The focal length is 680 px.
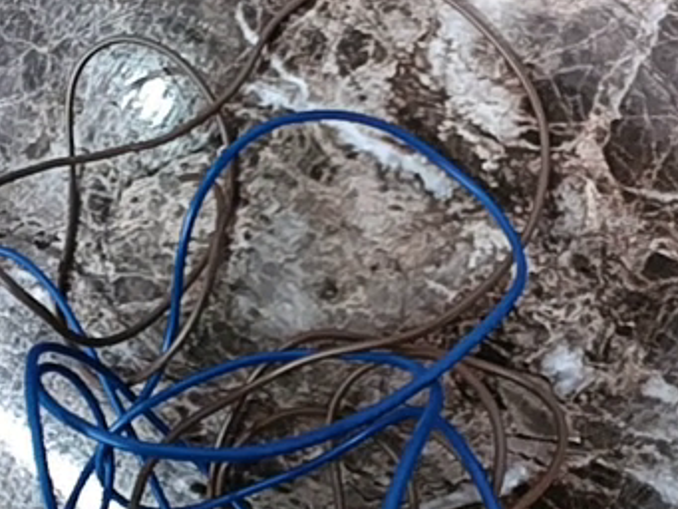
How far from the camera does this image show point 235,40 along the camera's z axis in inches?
5.50

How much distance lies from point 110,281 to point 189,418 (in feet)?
0.112

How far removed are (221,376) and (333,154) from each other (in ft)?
0.163

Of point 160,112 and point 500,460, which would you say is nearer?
point 500,460

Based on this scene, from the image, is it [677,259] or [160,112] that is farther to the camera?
[160,112]

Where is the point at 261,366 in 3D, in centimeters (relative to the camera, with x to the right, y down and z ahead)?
(-1.5, 2.2, 13.2)

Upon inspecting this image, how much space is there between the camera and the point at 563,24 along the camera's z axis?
0.416 ft

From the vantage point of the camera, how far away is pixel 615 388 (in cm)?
11.9

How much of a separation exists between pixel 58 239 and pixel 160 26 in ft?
0.174

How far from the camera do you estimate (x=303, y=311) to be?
132 mm

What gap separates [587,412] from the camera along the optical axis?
0.120m

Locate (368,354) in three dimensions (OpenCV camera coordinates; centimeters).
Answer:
(0.6, 1.9, 12.7)

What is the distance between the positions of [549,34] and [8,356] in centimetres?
13.8

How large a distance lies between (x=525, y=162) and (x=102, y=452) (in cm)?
10.5

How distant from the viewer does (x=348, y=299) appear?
131mm

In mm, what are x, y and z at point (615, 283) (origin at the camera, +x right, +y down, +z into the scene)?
(52, 5, 121)

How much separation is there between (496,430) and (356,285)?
1.50 inches

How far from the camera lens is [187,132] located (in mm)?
140

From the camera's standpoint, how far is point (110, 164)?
0.469 feet

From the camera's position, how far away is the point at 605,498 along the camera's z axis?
118 millimetres
